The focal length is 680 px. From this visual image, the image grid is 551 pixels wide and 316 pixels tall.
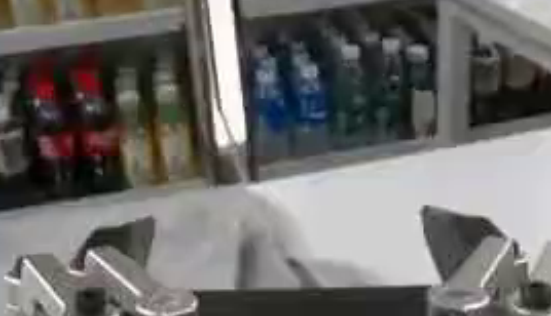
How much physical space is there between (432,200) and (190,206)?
0.158m

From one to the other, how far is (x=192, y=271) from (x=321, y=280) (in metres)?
0.074

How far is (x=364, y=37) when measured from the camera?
133.4 cm

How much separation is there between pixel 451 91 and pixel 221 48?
38.8 centimetres

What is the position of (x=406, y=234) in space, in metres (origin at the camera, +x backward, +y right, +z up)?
(-0.414, 0.078, -0.045)

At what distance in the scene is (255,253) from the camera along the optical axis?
1.329ft

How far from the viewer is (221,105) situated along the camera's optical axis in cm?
118.9

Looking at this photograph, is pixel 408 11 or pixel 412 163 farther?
pixel 408 11

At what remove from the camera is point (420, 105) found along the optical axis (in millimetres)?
1321

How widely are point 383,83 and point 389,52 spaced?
60mm

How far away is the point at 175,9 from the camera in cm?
114.9

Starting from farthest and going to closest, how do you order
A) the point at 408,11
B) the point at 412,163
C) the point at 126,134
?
the point at 408,11
the point at 126,134
the point at 412,163

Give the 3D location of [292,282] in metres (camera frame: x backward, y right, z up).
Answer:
(-0.378, 0.009, -0.066)

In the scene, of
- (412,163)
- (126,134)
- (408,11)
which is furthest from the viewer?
(408,11)

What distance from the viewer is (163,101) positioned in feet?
3.981

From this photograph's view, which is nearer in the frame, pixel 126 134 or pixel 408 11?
pixel 126 134

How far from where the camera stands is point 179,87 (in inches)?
48.95

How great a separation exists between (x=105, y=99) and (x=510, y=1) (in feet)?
2.355

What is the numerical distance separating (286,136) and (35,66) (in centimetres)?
50.5

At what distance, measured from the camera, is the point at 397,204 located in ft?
1.455

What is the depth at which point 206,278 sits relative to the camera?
0.389 metres

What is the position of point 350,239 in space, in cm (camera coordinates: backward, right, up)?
(-41.5, 4.5, -4.8)
